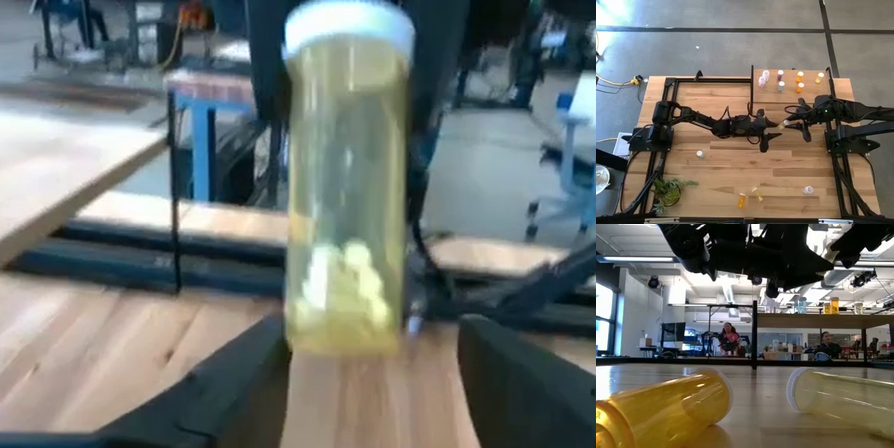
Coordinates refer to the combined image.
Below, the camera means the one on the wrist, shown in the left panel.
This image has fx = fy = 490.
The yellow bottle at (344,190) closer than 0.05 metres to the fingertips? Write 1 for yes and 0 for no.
1
